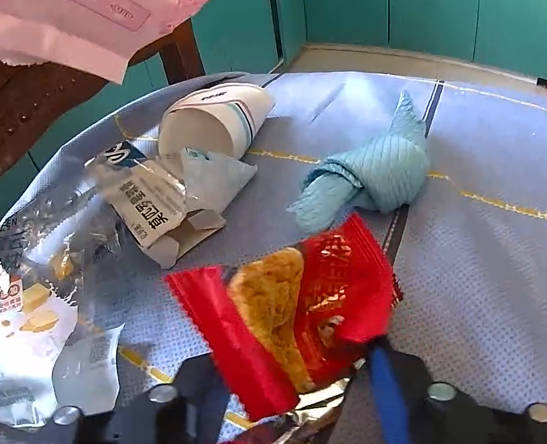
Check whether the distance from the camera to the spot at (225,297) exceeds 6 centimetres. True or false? True.
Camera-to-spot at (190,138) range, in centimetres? 21.2
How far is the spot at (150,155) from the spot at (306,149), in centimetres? 12.9
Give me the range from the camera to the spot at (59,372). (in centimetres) 11.0
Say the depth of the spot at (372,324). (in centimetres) 9.9
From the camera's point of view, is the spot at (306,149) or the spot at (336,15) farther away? spot at (336,15)
